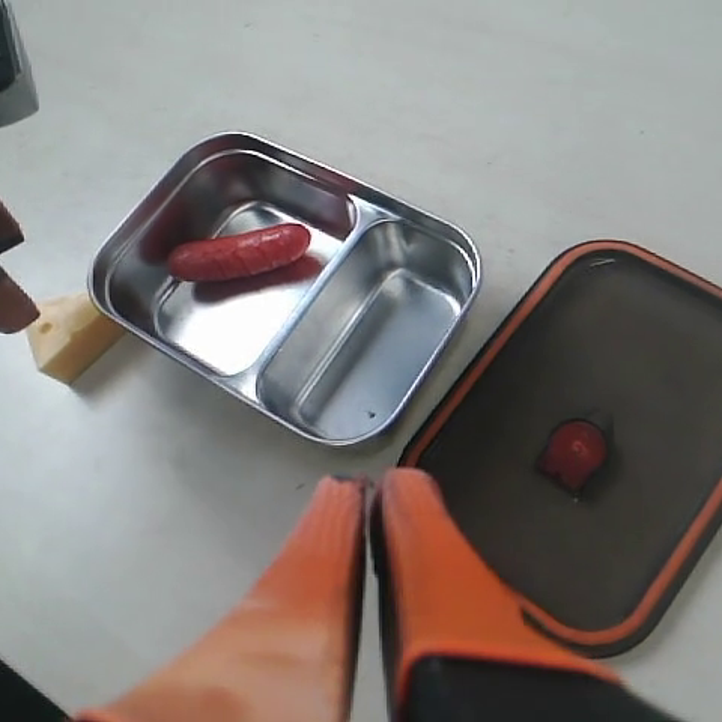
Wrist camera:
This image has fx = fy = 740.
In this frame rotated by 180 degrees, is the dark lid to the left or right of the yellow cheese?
left
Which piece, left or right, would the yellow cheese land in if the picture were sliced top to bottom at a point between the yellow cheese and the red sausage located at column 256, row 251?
left
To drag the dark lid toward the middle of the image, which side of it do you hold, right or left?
left
